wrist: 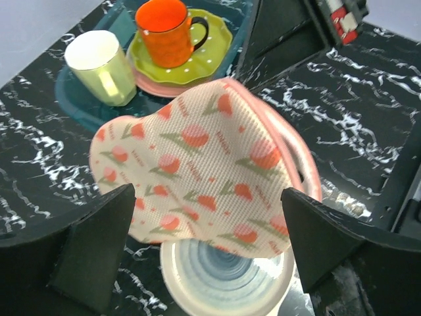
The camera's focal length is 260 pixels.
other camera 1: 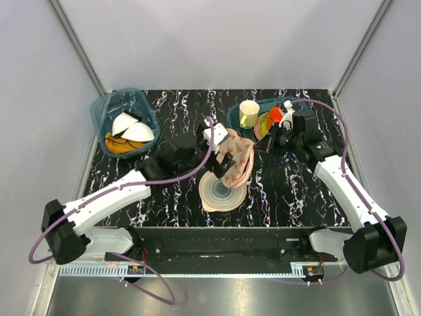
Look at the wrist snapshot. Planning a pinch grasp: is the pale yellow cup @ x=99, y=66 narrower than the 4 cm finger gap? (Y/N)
N

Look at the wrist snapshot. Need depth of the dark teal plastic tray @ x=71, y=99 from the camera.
~40.7 cm

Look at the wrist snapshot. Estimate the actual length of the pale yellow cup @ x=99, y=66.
~12.8 cm

